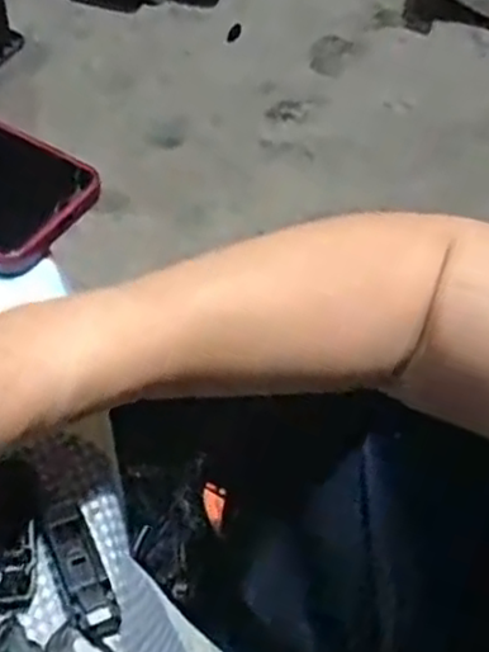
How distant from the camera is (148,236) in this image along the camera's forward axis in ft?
5.067

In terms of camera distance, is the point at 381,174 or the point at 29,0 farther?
the point at 29,0

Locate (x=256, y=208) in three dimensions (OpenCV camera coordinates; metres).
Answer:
(0.021, -0.230, 1.660)

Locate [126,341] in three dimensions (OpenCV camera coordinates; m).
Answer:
(-0.041, 0.005, 0.286)

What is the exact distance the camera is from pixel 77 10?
1.879 m

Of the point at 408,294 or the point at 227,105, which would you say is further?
the point at 227,105

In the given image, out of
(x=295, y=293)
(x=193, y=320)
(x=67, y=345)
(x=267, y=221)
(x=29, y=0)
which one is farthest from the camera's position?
(x=29, y=0)

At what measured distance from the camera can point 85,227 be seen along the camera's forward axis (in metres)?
1.524

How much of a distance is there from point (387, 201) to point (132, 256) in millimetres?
514

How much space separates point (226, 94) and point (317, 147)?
0.249 meters

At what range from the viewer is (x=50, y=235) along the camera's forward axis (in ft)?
1.304

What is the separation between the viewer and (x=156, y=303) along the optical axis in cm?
30.3

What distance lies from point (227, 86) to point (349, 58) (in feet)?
0.989

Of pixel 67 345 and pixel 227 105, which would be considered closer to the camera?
pixel 67 345

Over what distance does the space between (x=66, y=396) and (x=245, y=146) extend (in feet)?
4.896

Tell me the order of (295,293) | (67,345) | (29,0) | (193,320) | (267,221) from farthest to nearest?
(29,0) > (267,221) > (295,293) > (193,320) > (67,345)

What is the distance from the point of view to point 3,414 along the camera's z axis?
24.3 centimetres

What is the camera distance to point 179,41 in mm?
1864

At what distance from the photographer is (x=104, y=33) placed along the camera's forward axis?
72.12 inches

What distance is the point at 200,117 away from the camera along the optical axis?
5.634ft

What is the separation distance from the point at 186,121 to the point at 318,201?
31.6 centimetres

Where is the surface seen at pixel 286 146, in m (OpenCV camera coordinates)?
(0.081, -0.354, 1.676)

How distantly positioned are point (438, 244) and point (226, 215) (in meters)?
1.266
